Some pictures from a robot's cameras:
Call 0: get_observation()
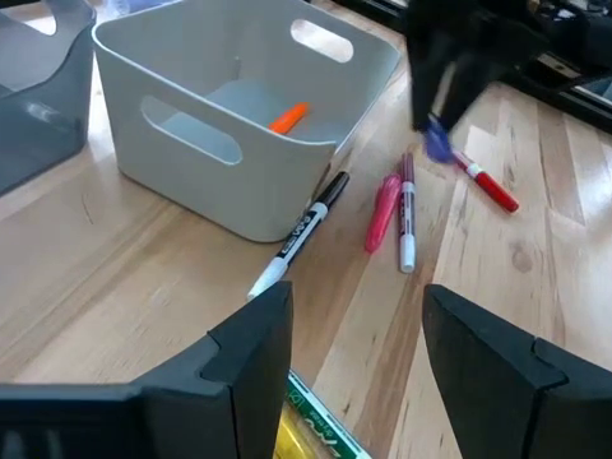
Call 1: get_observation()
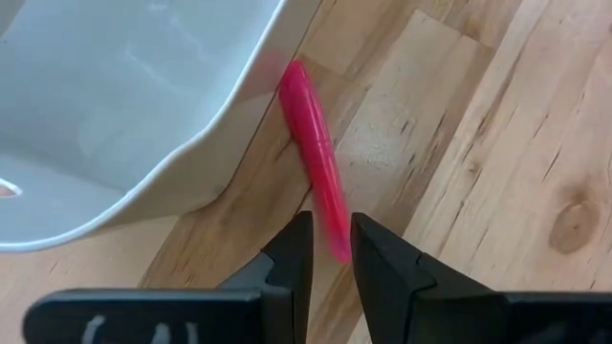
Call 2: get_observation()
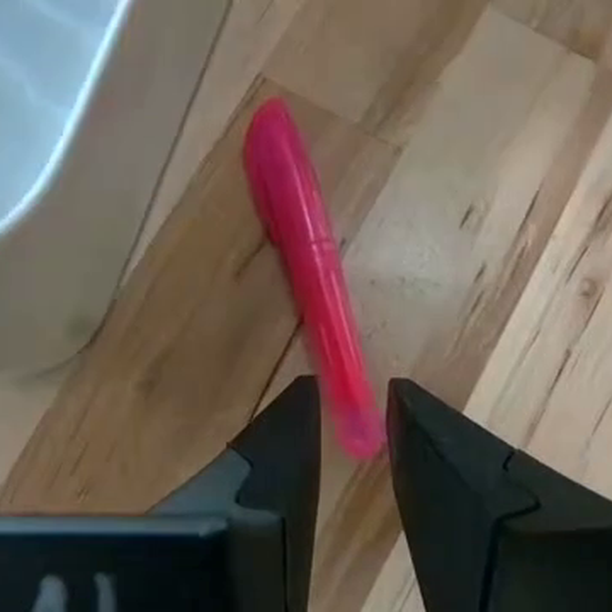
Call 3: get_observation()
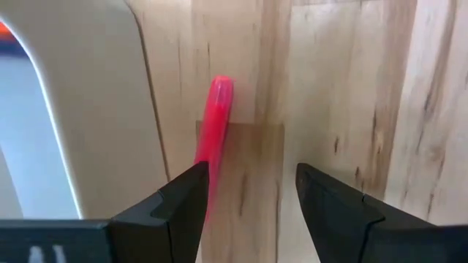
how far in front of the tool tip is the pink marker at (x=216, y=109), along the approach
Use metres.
0.010 metres.
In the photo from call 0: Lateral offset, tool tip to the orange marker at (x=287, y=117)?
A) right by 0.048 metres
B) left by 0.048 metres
B
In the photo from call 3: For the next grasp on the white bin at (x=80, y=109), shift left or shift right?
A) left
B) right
A
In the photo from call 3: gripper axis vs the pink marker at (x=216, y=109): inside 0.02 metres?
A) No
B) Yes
A
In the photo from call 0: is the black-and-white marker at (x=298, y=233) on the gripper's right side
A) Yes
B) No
B
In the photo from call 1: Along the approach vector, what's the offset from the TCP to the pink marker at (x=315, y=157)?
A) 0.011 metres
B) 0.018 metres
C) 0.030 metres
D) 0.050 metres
C
